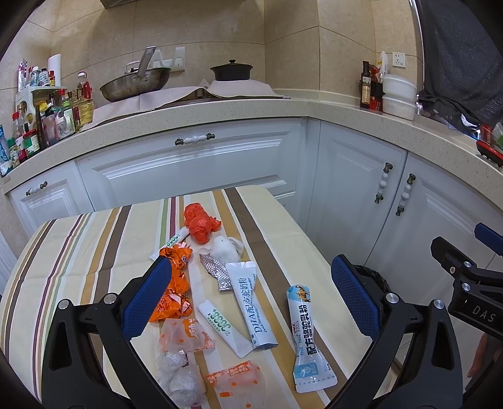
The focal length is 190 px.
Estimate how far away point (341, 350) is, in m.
0.163
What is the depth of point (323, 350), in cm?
16.7
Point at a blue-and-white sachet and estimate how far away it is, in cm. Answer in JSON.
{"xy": [306, 339], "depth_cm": 16.0}
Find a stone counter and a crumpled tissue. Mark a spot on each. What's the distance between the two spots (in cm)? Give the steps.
Stone counter: at (283, 107), depth ≈ 57.1 cm
Crumpled tissue: at (223, 247), depth ≈ 28.1 cm
Offset across the image ≈ 40.3 cm
Depth offset = 57.1 - 28.1 = 29.0 cm
Distance = √(offset across the image² + depth offset²) = √(40.3² + 29.0²) = 49.6 cm
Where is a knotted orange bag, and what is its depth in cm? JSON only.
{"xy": [201, 221], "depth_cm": 31.5}
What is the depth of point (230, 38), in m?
0.810
